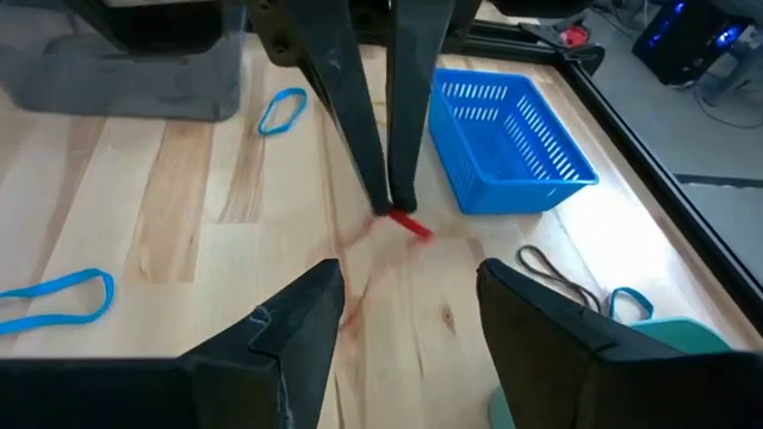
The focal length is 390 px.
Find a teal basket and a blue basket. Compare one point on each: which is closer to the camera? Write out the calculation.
Teal basket: at (682, 333), depth: about 24.3 cm
Blue basket: at (515, 162), depth: about 39.8 cm
Comparison: 24.3 < 39.8
Closer to the camera: teal basket
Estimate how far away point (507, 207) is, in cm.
33.6
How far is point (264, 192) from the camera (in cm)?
31.2
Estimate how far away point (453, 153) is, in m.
0.342
